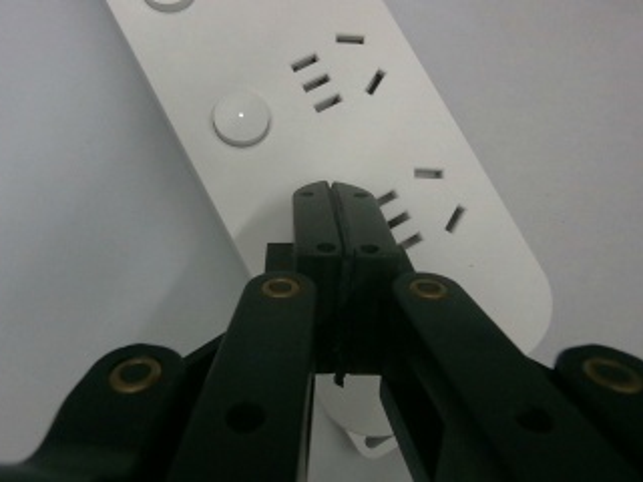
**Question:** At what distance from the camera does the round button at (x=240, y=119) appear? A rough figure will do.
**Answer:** I'd estimate 11cm.

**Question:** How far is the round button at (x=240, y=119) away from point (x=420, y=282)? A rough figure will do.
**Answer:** Close to 6cm.

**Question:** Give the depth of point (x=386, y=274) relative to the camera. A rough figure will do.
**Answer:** Maybe 8cm.

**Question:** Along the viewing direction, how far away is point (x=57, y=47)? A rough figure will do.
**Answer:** Depth: 14cm.

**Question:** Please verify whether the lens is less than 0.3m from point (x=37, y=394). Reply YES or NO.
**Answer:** YES.

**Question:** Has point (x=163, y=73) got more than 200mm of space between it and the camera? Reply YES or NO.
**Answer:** NO.

